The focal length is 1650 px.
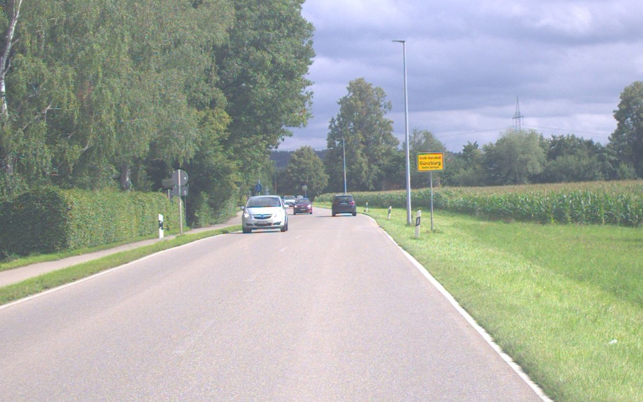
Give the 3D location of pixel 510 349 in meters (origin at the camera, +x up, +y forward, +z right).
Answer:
(-1.41, 15.79, 1.81)

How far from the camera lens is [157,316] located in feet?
65.1

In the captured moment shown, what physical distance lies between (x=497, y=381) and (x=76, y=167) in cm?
6349

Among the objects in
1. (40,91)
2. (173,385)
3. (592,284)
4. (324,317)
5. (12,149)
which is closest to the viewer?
(173,385)

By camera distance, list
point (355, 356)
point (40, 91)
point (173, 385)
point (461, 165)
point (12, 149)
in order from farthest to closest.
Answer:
point (12, 149) → point (40, 91) → point (461, 165) → point (355, 356) → point (173, 385)

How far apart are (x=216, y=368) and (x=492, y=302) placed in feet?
24.0

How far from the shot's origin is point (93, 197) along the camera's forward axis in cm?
6516

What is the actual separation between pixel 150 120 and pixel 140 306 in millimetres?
51402

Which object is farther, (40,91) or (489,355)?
(40,91)

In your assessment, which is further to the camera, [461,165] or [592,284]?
[461,165]

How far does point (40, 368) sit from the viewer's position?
47.3 feet

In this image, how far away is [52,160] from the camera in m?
66.0

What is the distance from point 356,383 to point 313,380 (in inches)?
17.3

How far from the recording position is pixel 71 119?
75939 mm

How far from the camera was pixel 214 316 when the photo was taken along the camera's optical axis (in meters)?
19.6

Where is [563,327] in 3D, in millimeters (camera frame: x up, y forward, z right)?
(-1322, 17277, 2544)

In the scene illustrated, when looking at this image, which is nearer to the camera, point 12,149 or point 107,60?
point 107,60

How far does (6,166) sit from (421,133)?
694 inches

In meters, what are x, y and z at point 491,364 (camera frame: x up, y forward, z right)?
(-1.39, 14.15, 1.46)

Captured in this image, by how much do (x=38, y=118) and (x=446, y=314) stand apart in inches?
1840

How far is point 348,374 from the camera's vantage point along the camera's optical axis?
13647 mm

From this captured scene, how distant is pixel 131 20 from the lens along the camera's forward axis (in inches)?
3096

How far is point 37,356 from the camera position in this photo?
1548 centimetres
